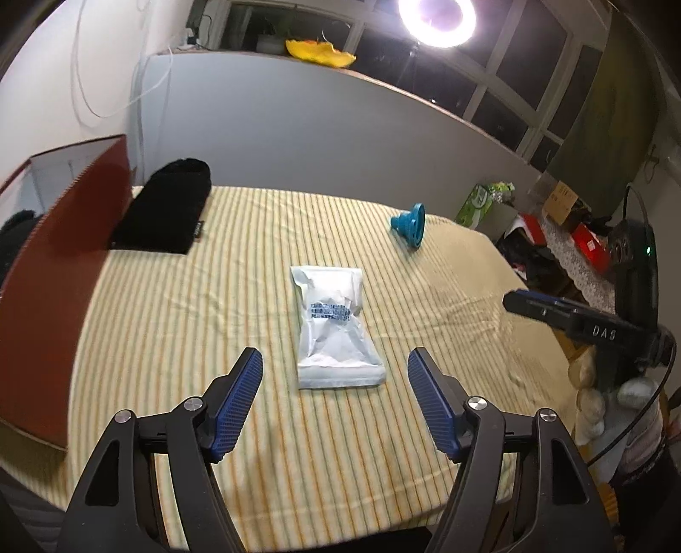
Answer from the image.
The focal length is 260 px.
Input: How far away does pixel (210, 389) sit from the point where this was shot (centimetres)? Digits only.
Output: 7.9
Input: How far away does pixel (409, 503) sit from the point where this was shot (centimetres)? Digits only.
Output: 13.9
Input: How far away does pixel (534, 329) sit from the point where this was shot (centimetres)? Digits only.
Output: 33.3
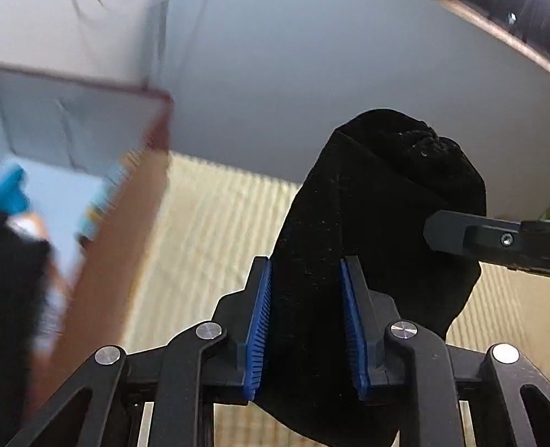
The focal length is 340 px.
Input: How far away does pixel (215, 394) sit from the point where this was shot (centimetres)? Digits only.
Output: 6.7
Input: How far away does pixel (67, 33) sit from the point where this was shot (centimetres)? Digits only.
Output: 29.5
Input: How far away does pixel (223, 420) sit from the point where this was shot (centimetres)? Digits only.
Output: 19.2
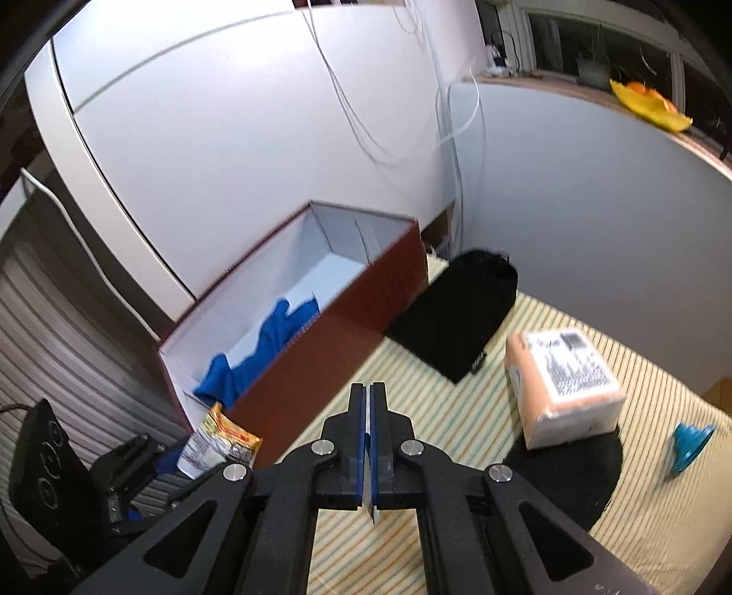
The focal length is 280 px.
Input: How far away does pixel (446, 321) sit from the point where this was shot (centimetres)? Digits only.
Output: 29.7
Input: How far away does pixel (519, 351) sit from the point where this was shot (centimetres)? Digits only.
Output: 22.2
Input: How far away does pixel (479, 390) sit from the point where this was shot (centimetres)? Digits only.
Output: 25.9
